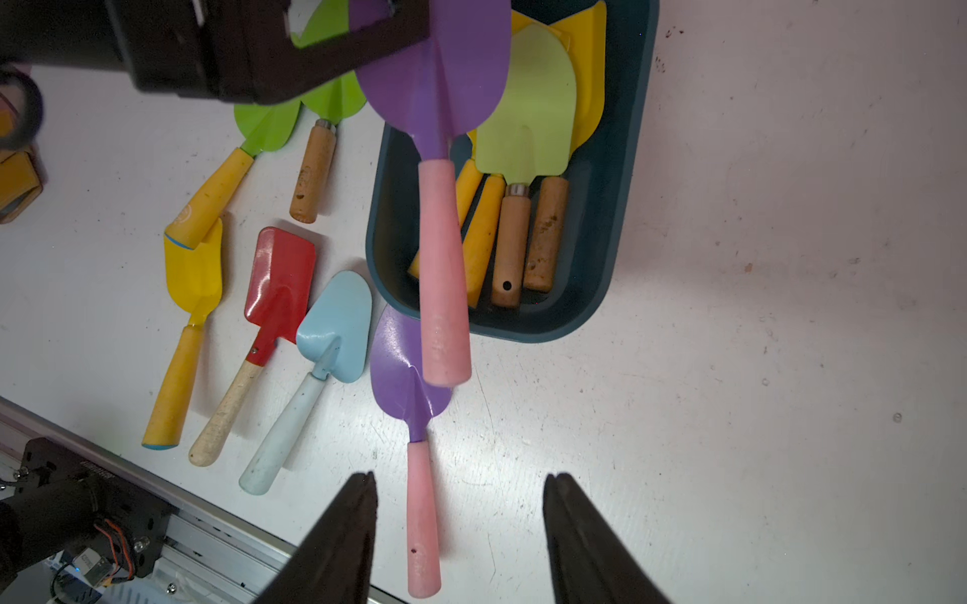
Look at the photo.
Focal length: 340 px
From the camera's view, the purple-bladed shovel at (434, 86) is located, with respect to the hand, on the left.
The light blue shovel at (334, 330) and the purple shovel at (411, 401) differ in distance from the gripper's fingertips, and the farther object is the light blue shovel.
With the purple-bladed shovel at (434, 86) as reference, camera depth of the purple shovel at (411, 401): farther.
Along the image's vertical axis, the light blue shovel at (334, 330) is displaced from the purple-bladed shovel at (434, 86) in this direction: down.
